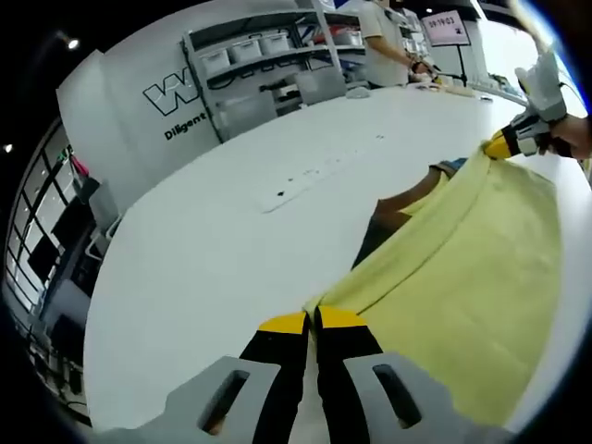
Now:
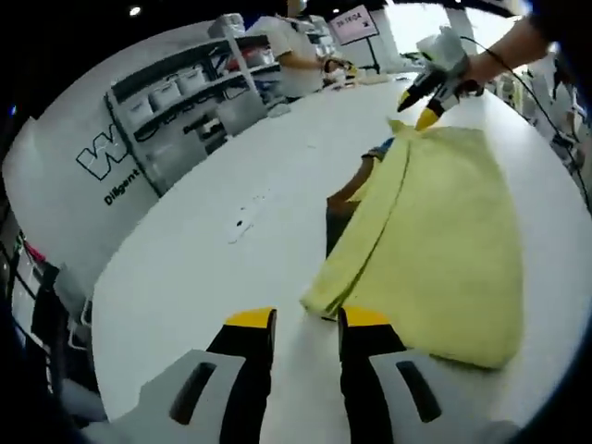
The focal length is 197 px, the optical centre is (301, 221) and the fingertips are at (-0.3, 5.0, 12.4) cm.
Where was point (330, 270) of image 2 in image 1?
[350, 283]
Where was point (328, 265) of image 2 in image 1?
[351, 277]
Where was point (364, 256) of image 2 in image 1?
[393, 282]
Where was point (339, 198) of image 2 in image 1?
[391, 204]
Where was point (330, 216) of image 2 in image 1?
[375, 221]
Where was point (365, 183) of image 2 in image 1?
[425, 198]
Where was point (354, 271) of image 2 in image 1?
[376, 294]
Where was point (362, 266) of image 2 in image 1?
[386, 292]
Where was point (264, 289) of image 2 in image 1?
[282, 270]
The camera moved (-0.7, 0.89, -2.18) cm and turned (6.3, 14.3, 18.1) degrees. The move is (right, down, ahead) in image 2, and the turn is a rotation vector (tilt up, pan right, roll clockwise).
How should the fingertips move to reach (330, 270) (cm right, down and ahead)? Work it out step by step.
Match in image 1: (350, 283)
Lens distortion: small
Without the rotation = (350, 283) rotated by (-6.3, -14.3, -18.1) degrees = (321, 293)
Disparity in y = 293 − 270 = 23 px
Pixels from centre = 293 − 221 = 72 px
Depth = (focal length × move down − pixels from centre × move ahead) ÷ disparity = (197 × 0.89 − 72 × (-2.18)) ÷ 23 = (175.33 − (-156.96)) ÷ 23 = 332.29 ÷ 23 = 14.4 cm
Right of the camera = (x − centre x) × depth ÷ focal length = (330 − 301) × 14.4 ÷ 197 = 2.1 cm
Down from the camera = (y − centre y) × depth ÷ focal length = (270 − 221) × 14.4 ÷ 197 = 3.6 cm
From the fingertips = (right, down, depth) − fingertips = (2.1, 3.6, 14.4) − (-0.3, 5.0, 12.4) = (2.4, -1.4, 2.0) cm
Between the fingers? no
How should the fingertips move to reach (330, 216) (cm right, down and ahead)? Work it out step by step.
Match in image 1: (375, 221)
Lens distortion: too large to triangulate
Depth by eye ≈ 20.4 cm
Right of the camera = (x − centre x) × depth ÷ focal length = (330 − 301) × 20.4 ÷ 197 = 3.0 cm
Down from the camera = (y − centre y) × depth ÷ focal length = (216 − 221) × 20.4 ÷ 197 = -0.5 cm
From the fingertips = (right, down, depth) − fingertips = (3.0, -0.5, 20.4) − (-0.3, 5.0, 12.4) = (3.3, -5.5, 8.0) cm
Between the fingers? no
